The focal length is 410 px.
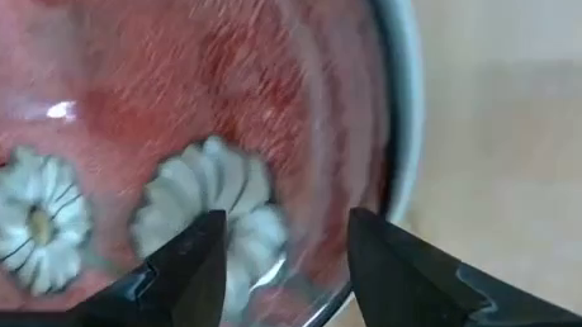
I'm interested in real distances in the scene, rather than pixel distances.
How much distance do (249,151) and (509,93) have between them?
8.9cm

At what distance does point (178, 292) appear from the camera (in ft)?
0.206

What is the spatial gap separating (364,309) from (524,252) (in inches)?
3.39

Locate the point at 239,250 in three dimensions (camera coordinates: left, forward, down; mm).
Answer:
(17, 130, 27)

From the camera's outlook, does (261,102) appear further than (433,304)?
Yes

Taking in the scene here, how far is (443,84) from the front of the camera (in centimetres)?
14.8

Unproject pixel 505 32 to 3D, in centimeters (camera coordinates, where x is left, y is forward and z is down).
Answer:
(-6.8, 14.1, -4.2)

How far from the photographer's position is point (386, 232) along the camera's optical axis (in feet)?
0.299

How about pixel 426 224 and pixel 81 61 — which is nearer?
pixel 81 61

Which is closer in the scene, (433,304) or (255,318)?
(433,304)

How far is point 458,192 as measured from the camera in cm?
15.6

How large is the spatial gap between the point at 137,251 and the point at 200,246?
0.070 m

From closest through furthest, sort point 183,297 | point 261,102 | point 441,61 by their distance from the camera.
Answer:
point 183,297
point 261,102
point 441,61

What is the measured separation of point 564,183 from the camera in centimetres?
14.9

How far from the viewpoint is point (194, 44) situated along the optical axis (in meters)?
0.123

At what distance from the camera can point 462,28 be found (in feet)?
0.467

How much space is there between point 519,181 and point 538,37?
0.048 metres

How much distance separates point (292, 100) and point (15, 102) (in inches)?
4.08

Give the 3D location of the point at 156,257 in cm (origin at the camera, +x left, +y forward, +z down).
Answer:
(2.5, 7.5, 1.8)

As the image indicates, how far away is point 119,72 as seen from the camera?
13.1 cm

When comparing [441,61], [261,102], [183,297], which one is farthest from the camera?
[441,61]

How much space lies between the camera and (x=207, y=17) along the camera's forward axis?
0.393 feet
